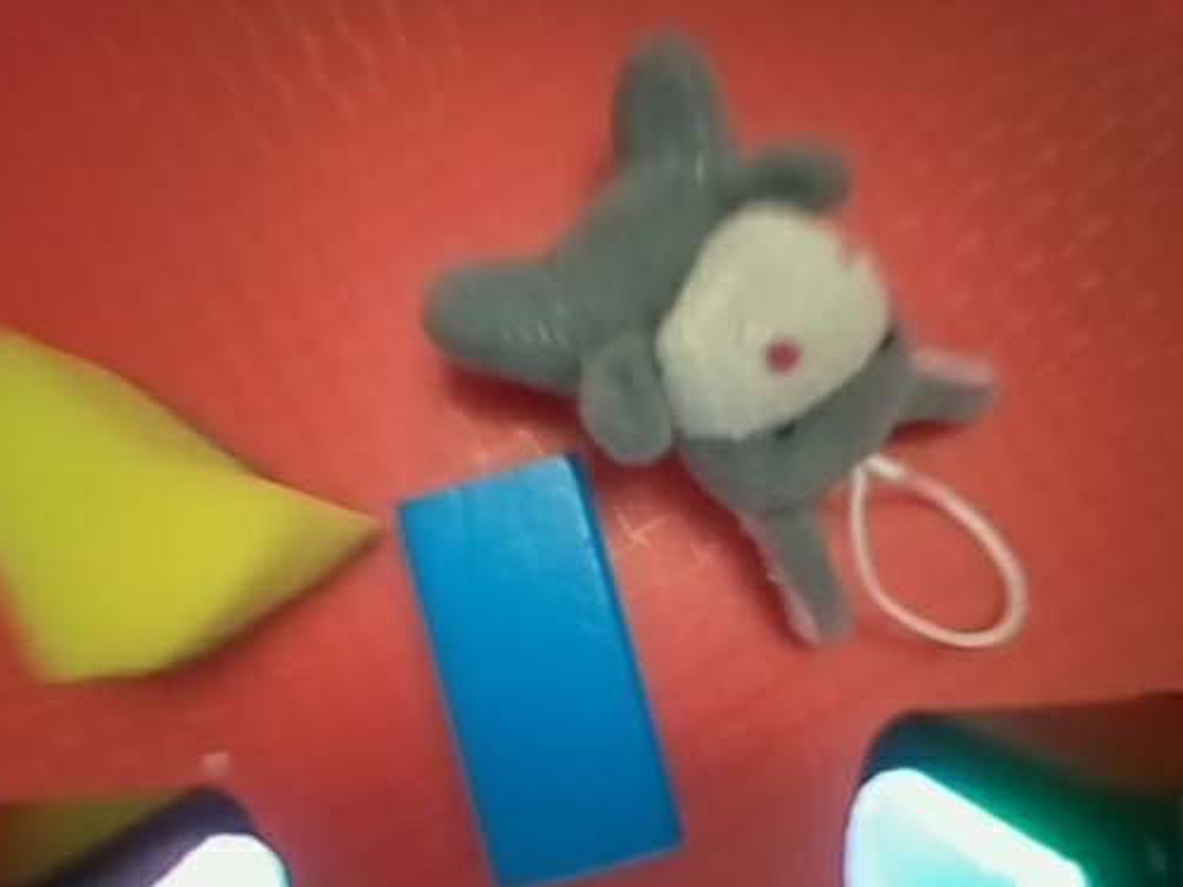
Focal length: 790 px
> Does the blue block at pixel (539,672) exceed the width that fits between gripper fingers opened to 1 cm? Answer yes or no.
Yes
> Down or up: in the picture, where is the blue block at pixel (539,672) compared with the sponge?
Down
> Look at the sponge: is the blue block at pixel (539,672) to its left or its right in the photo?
Right
